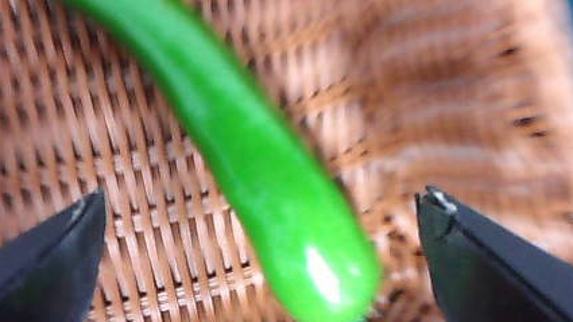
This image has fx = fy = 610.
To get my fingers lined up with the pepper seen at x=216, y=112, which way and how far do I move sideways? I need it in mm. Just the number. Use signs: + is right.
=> -13
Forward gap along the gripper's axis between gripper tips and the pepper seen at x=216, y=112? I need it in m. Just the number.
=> 0.037
